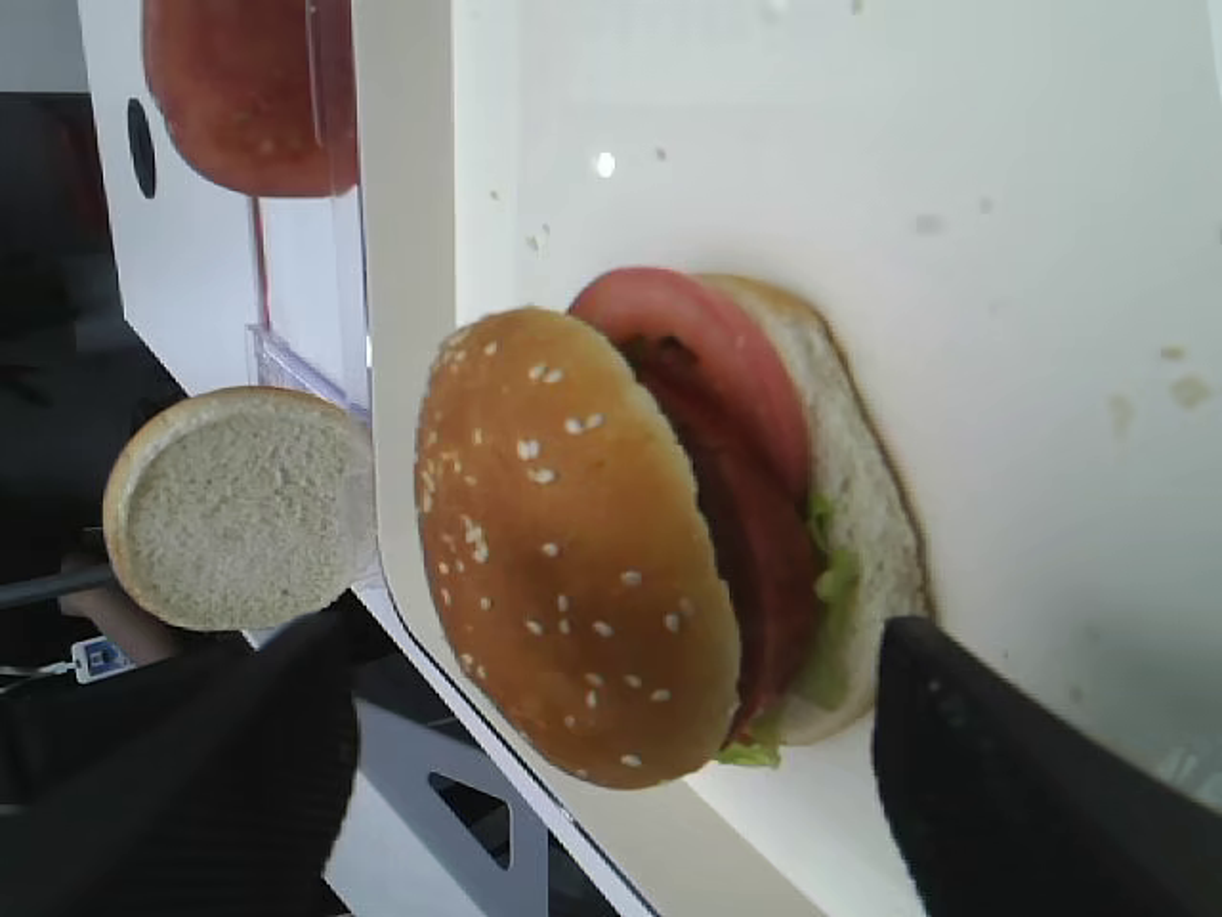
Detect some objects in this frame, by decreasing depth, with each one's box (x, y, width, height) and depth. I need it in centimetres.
- white bottom bun: [103, 388, 271, 242]; 31.0 cm
- green lettuce leaf: [716, 743, 65, 27]; 17.2 cm
- green lettuce leaf: [790, 548, 69, 163]; 15.7 cm
- red tomato slice: [571, 267, 239, 241]; 15.5 cm
- white bottom bun: [699, 275, 231, 470]; 15.2 cm
- green lettuce leaf: [808, 493, 26, 61]; 15.1 cm
- sesame seed burger bun: [416, 275, 512, 514]; 13.5 cm

